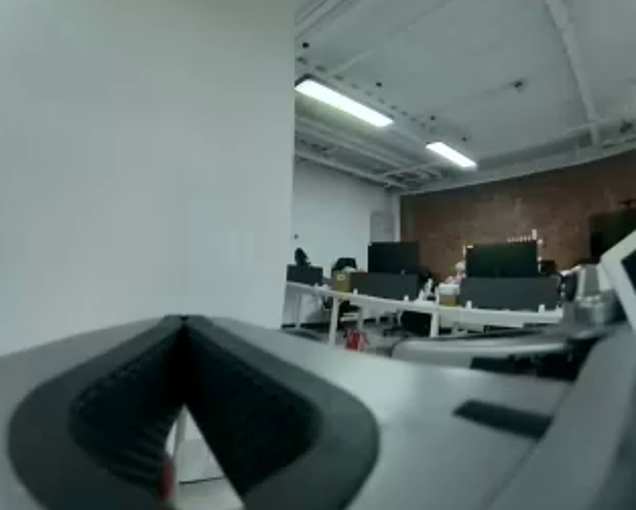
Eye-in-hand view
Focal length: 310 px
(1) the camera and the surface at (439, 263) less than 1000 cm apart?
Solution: yes
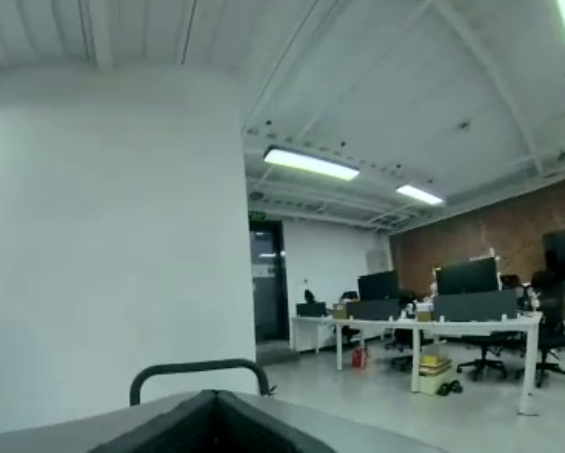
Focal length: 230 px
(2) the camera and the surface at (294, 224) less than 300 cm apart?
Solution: no
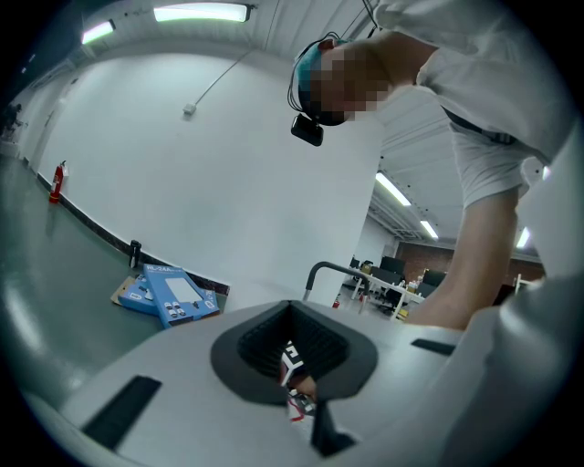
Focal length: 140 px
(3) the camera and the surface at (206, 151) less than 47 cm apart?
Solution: no
